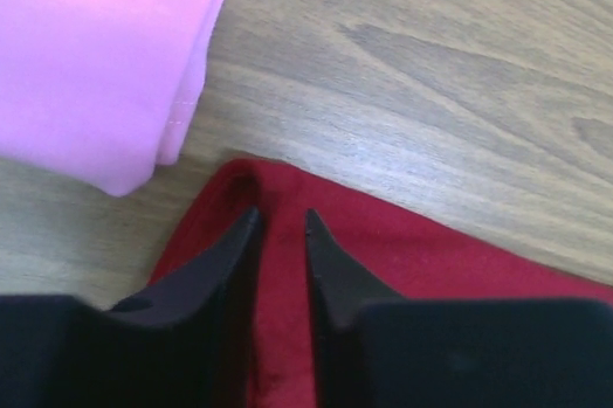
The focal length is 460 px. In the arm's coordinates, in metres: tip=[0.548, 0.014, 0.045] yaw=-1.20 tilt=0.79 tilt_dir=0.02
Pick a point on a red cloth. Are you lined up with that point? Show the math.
Red cloth: at (429, 261)
Going straight down, the gripper lands at: (265, 206)
Offset right in the image ≈ 0.071 m
Offset up in the image ≈ -0.030 m
Image right, in the arm's axes = (cos(yaw), sin(yaw)) = (cos(-1.20), sin(-1.20)) = (0.362, -0.932)
Image up, in the arm's axes = (-sin(yaw), cos(yaw)) = (0.932, 0.362)
Move = offset right * image right + offset up * image up = 0.071 * (0.362, -0.932) + (-0.030) * (0.932, 0.362) = (-0.002, -0.077) m
Target = tip + move = (0.548, 0.014) + (-0.002, -0.077) = (0.546, -0.063) m
Length of the move = sqrt((-0.002)^2 + (-0.077)^2) = 0.077 m
Lined up (within 0.02 m)? 0.077 >= 0.02, so no
